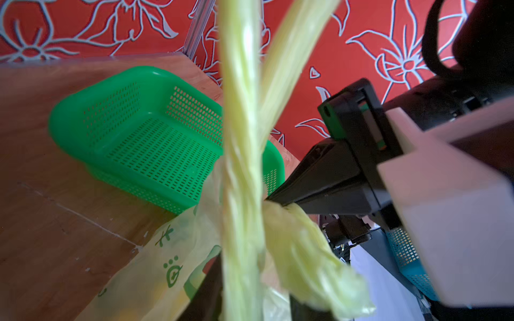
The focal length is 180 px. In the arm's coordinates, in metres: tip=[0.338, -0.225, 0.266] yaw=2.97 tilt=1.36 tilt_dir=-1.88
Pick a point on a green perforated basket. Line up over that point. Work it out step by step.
Green perforated basket: at (140, 125)
Spot straight below the gripper: below the image
Error right in the image ≈ -0.157 m
Error up in the image ≈ 0.292 m
Image right, in the arm's axes = (cos(yaw), sin(yaw)) = (cos(2.97), sin(2.97)) = (-0.985, 0.171)
Image up, in the arm's axes = (-sin(yaw), cos(yaw)) = (-0.171, -0.985)
Move = error right × image right + error up × image up = -0.157 × (-0.985, 0.171) + 0.292 × (-0.171, -0.985) = (0.105, -0.314) m
Target = tip + move = (0.338, -0.225) + (0.105, -0.314) = (0.443, -0.539) m
Length of the move = √(0.105² + (-0.314)²) = 0.331 m
Lined up to begin with (within 0.02 m)? 0.331 ≥ 0.02, so no
